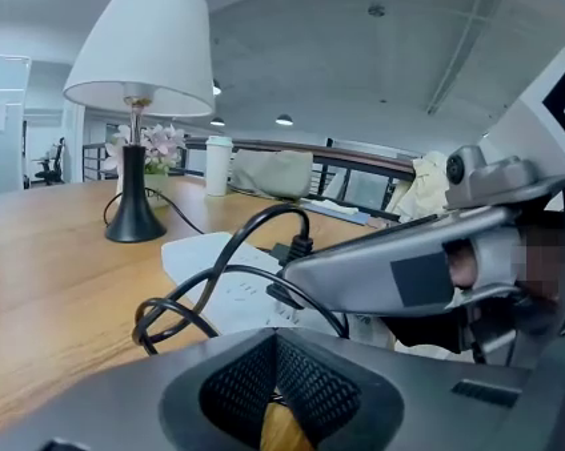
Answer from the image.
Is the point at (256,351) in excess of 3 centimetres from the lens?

Yep.

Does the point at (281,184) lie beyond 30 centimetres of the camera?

Yep.

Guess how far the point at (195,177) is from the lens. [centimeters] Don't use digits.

Ninety-eight centimetres.

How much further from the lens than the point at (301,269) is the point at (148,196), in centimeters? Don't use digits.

Twenty-eight centimetres.

